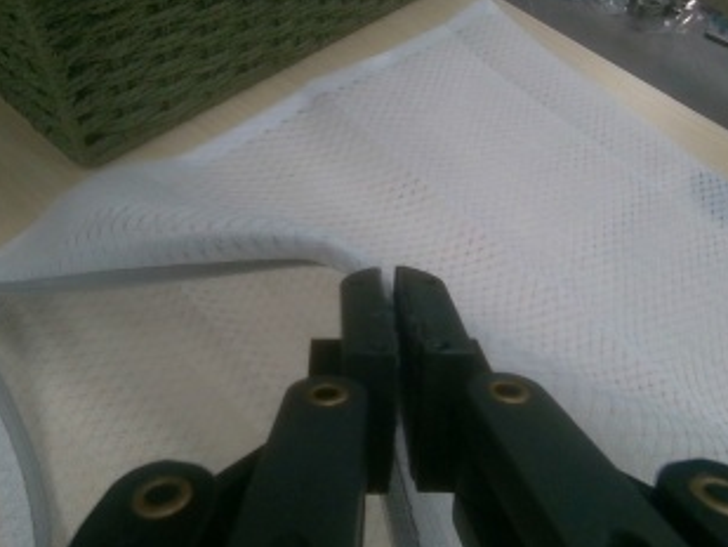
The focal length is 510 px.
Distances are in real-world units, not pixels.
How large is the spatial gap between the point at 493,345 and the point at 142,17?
228mm

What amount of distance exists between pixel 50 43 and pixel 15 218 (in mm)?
86

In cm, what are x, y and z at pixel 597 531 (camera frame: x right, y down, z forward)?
(2.2, 2.4, 4.8)

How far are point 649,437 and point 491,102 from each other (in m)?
0.229

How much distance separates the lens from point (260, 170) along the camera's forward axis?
28.5 cm

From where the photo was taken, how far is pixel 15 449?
186 millimetres

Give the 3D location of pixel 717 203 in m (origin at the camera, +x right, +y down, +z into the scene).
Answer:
(0.230, -0.045, 0.343)

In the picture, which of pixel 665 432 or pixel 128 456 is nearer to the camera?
pixel 128 456

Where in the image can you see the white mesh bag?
(571, 194)

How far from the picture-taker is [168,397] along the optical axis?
0.696ft

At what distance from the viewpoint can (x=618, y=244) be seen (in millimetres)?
307

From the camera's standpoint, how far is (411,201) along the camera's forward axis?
294 mm

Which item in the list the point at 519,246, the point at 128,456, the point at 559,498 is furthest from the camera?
the point at 519,246

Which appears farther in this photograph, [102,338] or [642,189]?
[642,189]

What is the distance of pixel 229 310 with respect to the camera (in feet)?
0.781

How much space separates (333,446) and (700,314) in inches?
11.76

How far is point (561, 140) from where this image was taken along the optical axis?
349 mm

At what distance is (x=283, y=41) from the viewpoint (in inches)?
12.51
